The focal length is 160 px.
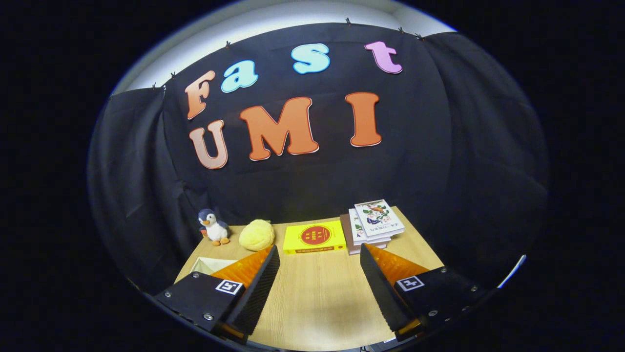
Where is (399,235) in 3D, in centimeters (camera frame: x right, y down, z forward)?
(34.9, 26.2, 59.6)

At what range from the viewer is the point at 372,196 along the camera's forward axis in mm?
822

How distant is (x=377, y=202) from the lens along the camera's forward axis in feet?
2.357

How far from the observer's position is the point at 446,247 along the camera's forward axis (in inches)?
29.39

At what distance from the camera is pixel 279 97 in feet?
2.052

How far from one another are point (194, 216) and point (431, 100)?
1.702 m

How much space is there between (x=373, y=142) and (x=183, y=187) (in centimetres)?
122.9

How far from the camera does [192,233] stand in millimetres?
830

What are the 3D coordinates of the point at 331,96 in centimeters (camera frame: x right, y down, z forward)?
(6.0, -44.2, 61.9)

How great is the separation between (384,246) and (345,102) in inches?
28.08

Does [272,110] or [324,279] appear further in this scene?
[272,110]

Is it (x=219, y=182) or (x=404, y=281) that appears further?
(x=219, y=182)

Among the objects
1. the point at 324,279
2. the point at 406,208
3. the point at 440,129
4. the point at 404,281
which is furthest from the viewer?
the point at 406,208

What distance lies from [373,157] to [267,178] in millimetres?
550

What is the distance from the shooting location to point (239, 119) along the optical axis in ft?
2.210

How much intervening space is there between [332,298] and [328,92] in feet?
2.975

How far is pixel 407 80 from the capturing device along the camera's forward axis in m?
0.544

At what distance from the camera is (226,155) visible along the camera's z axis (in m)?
0.762

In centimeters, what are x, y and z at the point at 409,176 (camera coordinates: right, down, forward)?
(49.1, -3.8, 76.2)

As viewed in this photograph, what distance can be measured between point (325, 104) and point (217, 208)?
0.988m

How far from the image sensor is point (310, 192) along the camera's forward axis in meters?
0.830

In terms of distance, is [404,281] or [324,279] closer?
[404,281]

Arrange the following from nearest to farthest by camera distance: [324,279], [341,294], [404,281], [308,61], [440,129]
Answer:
[404,281], [341,294], [324,279], [308,61], [440,129]
